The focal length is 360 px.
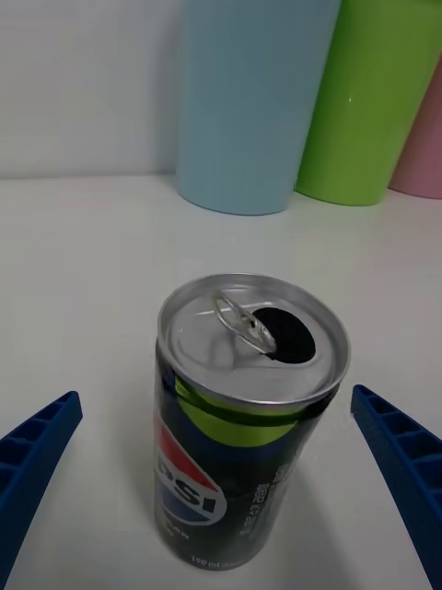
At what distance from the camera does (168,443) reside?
10.3 cm

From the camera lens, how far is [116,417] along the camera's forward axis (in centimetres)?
18.3

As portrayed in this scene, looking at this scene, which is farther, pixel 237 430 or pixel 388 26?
pixel 388 26

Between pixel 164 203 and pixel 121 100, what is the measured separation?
140 millimetres

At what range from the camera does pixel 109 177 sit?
48.0 cm

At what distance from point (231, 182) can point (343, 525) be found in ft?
1.095

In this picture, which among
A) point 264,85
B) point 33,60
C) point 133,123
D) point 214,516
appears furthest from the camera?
point 133,123

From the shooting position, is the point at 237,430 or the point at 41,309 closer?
the point at 237,430

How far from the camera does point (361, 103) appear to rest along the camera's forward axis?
16.32 inches

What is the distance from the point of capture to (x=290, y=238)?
38.0 cm

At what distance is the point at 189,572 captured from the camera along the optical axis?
132 mm

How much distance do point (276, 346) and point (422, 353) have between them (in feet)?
0.614

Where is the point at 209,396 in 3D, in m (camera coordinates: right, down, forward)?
(-0.002, 0.023, 0.083)

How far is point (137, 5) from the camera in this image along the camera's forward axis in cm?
39.2

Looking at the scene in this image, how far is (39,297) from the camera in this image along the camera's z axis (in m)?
0.257

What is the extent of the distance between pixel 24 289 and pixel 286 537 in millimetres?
231

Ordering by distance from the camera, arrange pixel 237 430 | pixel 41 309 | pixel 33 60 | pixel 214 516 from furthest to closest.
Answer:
pixel 33 60, pixel 41 309, pixel 214 516, pixel 237 430

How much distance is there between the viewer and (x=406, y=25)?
1.204 feet

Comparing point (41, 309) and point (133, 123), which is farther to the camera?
point (133, 123)

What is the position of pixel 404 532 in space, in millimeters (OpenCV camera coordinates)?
(77, 98, 149)

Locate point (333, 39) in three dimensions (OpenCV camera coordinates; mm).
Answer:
(126, -285, 397)

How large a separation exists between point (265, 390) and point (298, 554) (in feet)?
0.324

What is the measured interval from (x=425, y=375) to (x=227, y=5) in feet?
1.095
